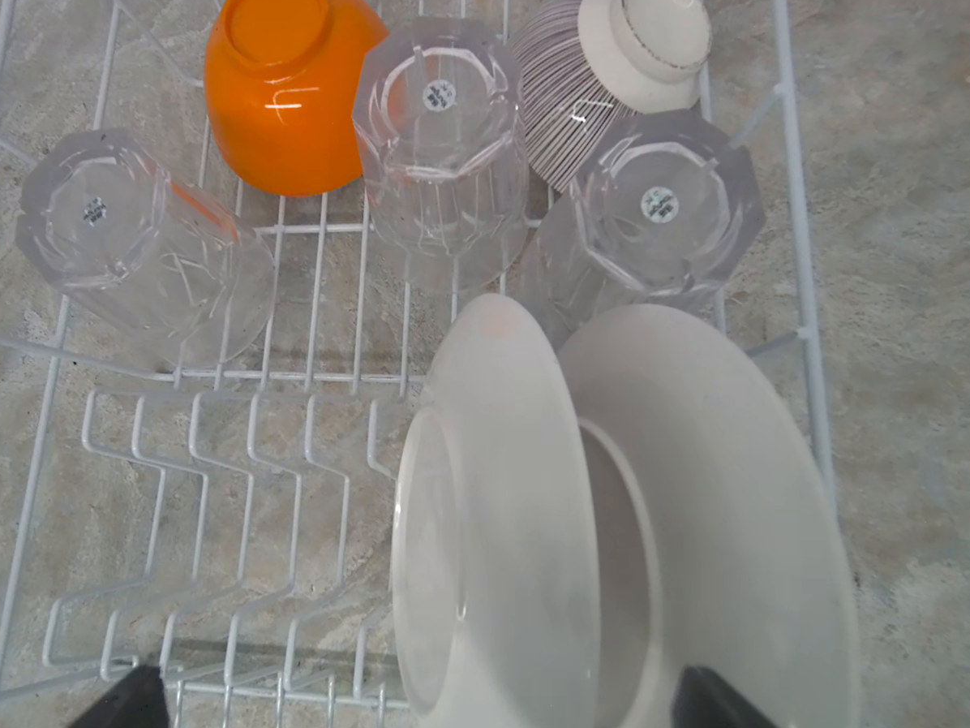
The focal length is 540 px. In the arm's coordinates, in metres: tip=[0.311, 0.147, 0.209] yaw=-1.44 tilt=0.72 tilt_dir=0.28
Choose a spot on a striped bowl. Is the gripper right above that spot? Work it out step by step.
Striped bowl: at (611, 67)
Going straight down, the gripper lands at: (462, 587)
Gap right in the picture ≈ 0.074 m
Gap up in the picture ≈ 0.214 m
Picture right, in the arm's axes = (cos(yaw), sin(yaw)) = (cos(-1.44), sin(-1.44)) = (0.130, -0.991)
Picture up, in the arm's axes = (-sin(yaw), cos(yaw)) = (0.991, 0.130)
Move = gap right * picture right + gap up * picture up = 0.074 * (0.130, -0.991) + 0.214 * (0.991, 0.130) = (0.222, -0.046) m
Goal = tip + move = (0.311, 0.147) + (0.222, -0.046) = (0.533, 0.101) m
Distance to move = sqrt(0.222^2 + (-0.046)^2) = 0.227 m
Lined up (within 0.02 m)? 0.227 >= 0.02, so no
